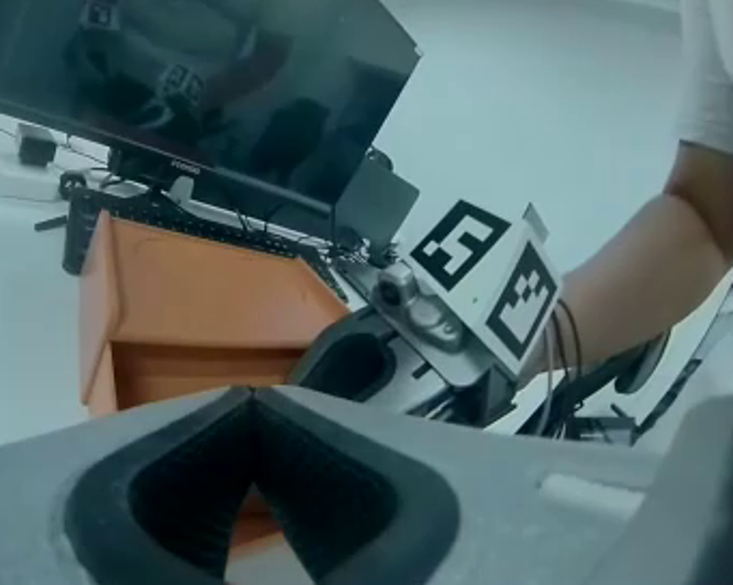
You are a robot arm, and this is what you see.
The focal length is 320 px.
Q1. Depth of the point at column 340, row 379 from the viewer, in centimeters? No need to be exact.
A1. Depth: 24 cm.

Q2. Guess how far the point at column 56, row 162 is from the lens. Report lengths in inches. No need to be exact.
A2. Maybe 13 in.

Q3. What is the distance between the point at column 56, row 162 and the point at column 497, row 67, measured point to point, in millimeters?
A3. Around 2993 mm, point to point.

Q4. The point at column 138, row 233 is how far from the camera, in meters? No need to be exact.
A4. Somewhere near 0.23 m.

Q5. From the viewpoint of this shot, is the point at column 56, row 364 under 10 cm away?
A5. No.

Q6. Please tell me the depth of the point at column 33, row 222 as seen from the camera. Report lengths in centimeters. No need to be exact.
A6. The camera is 23 cm from the point at column 33, row 222.

